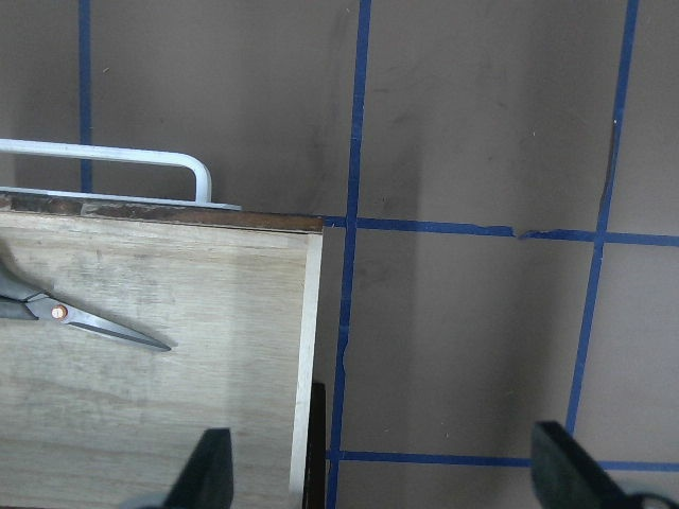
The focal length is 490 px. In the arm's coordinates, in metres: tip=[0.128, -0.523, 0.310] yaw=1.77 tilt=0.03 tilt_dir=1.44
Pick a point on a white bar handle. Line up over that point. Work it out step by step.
White bar handle: at (7, 145)
Spot straight below the gripper: (347, 280)
Offset right in the picture ≈ -0.213 m
Offset up in the picture ≈ 0.116 m
Picture right, in the arm's axes = (cos(yaw), sin(yaw)) = (cos(1.77), sin(1.77)) = (-0.198, 0.980)
Picture up, in the arm's axes = (-sin(yaw), cos(yaw)) = (-0.980, -0.198)
Move = offset right × picture right + offset up × picture up = -0.213 × (-0.198, 0.980) + 0.116 × (-0.980, -0.198) = (-0.072, -0.232) m
Target = tip + move = (0.128, -0.523) + (-0.072, -0.232) = (0.056, -0.755) m
Distance to move = √((-0.072)² + (-0.232)²) = 0.243 m
Lined up before the move (within 0.02 m)? 0.243 ≥ 0.02, so no
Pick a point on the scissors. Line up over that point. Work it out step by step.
Scissors: at (24, 301)
Spot straight below the gripper: (347, 280)
Offset right in the picture ≈ -0.229 m
Offset up in the picture ≈ 0.012 m (measured parallel to the ground, though from here the point appears below the landing spot)
Picture right, in the arm's axes = (cos(yaw), sin(yaw)) = (cos(1.77), sin(1.77)) = (-0.198, 0.980)
Picture up, in the arm's axes = (-sin(yaw), cos(yaw)) = (-0.980, -0.198)
Move = offset right × picture right + offset up × picture up = -0.229 × (-0.198, 0.980) + 0.012 × (-0.980, -0.198) = (0.034, -0.227) m
Target = tip + move = (0.128, -0.523) + (0.034, -0.227) = (0.162, -0.750) m
Distance to move = √(0.034² + (-0.227)²) = 0.230 m
Lined up before the move (within 0.02 m)? 0.230 ≥ 0.02, so no
